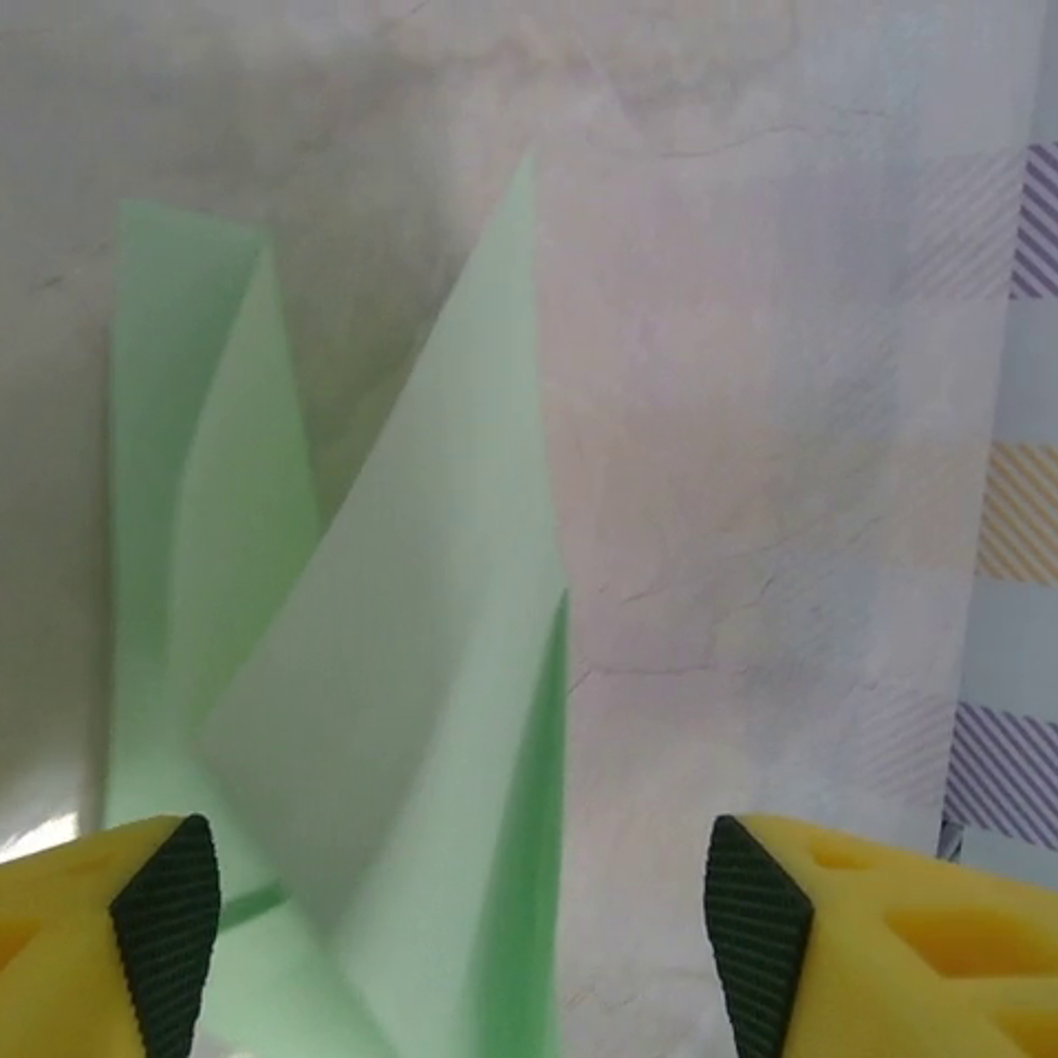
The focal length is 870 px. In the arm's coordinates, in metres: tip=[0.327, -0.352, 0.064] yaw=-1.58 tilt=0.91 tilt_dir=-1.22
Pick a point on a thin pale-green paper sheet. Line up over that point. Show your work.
Thin pale-green paper sheet: at (380, 737)
Where the gripper would land: (221, 753)
Error right in the picture ≈ 0.028 m
Error up in the picture ≈ -0.006 m
Picture right, in the arm's axes = (cos(yaw), sin(yaw)) = (cos(-1.58), sin(-1.58)) = (-0.009, -1.000)
Picture up, in the arm's axes = (-sin(yaw), cos(yaw)) = (1.000, -0.009)
Move = error right * picture right + error up * picture up = 0.028 * (-0.009, -1.000) + (-0.006) * (1.000, -0.009) = (-0.006, -0.028) m
New position = tip + move = (0.327, -0.352) + (-0.006, -0.028) = (0.321, -0.380) m
Length of the move = sqrt((-0.006)^2 + (-0.028)^2) = 0.029 m
Lined up before moving (within 0.02 m)? 0.029 >= 0.02, so no
